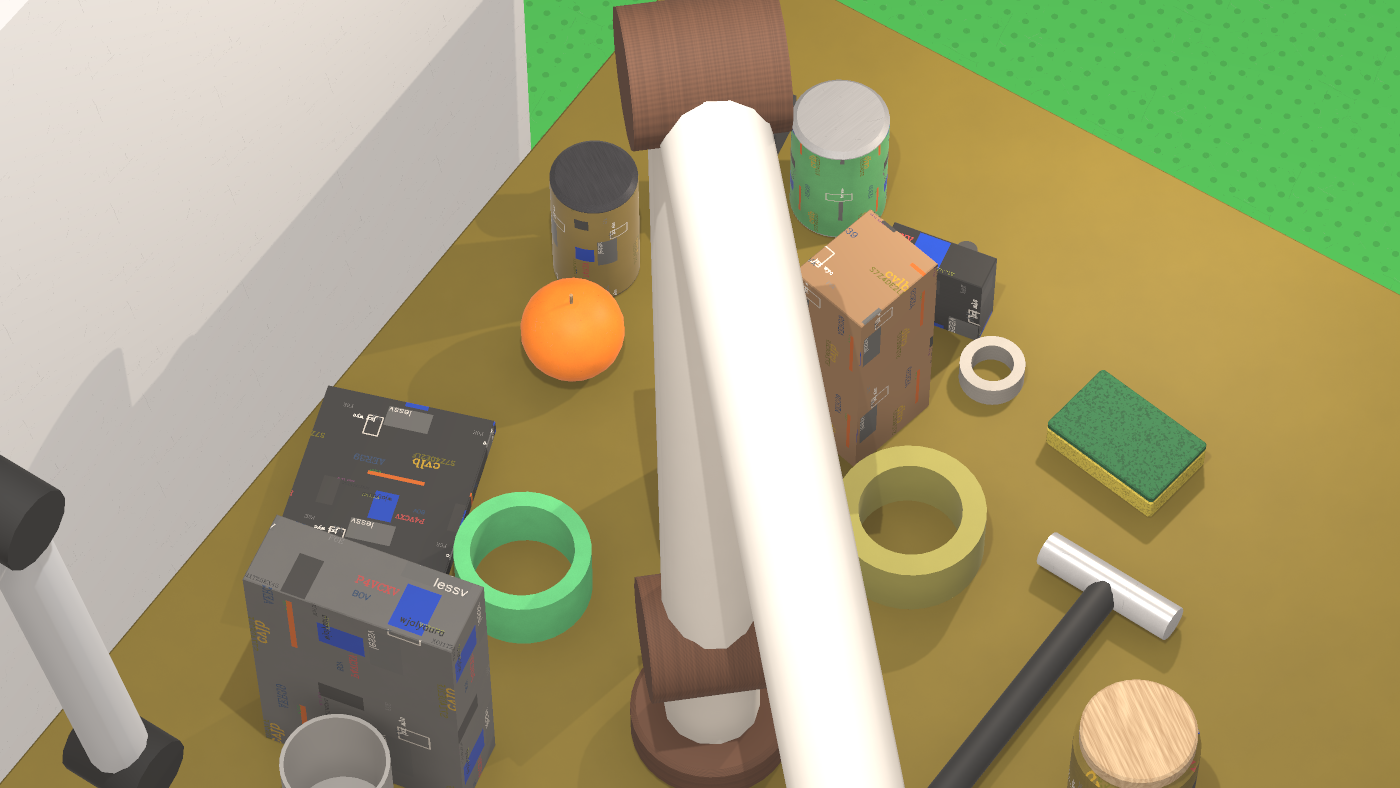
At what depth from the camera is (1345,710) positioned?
3690 millimetres

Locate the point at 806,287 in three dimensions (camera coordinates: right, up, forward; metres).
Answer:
(0.076, 0.076, 3.672)

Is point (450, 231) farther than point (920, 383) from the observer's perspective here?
Yes

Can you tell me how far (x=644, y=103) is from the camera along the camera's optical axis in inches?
119.60

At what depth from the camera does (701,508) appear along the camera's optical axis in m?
3.39

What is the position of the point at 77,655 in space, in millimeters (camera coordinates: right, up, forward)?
(-395, -166, 3253)

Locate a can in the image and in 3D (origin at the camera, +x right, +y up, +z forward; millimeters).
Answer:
(838, 155), at (103, 178, 3826)

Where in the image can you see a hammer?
[1058,650]

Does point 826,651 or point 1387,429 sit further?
point 1387,429

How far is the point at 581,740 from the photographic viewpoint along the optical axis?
12.065ft

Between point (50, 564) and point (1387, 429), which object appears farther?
point (1387, 429)

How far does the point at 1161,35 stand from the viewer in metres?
4.83

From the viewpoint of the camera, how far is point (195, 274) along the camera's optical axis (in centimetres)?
403.0

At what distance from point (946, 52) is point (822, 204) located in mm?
964

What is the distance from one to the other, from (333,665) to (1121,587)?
586 mm

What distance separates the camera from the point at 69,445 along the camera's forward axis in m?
3.98

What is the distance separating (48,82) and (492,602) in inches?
19.22

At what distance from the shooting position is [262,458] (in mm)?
4331

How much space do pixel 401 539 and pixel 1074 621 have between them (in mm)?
495
